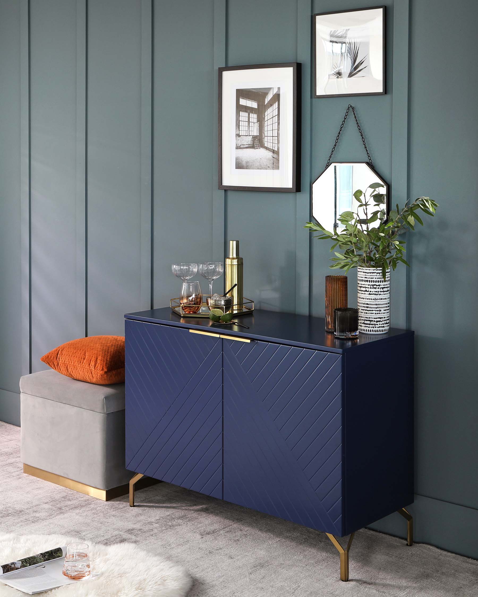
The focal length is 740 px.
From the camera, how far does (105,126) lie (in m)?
4.01

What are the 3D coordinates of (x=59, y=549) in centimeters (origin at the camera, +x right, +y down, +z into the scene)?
(-65, 91, 270)

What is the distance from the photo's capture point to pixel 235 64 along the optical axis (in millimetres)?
3434

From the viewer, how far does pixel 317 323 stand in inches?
122

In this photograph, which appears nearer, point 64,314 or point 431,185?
point 431,185

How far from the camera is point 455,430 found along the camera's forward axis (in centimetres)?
289

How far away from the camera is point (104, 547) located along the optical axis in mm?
2861

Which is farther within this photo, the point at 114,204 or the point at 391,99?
the point at 114,204

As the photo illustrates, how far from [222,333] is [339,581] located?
1.02 meters

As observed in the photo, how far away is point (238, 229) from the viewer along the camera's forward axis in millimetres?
3504

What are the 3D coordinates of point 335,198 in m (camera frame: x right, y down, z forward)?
(0.41, -0.42, 3.13)

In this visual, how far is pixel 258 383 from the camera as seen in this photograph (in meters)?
2.87

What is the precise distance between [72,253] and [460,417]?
2.40 metres

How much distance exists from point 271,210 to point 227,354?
0.78 m

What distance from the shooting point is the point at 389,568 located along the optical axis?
109 inches

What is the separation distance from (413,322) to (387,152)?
2.27ft

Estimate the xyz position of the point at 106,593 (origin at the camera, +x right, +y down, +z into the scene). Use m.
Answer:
(-0.45, 1.00, 2.52)

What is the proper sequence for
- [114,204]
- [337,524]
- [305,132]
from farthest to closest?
[114,204]
[305,132]
[337,524]

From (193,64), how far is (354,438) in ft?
6.54

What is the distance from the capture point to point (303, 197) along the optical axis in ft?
10.7

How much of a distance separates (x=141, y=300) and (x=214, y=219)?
0.66 metres

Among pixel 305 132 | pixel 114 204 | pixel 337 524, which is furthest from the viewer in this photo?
pixel 114 204

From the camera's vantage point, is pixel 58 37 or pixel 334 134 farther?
pixel 58 37
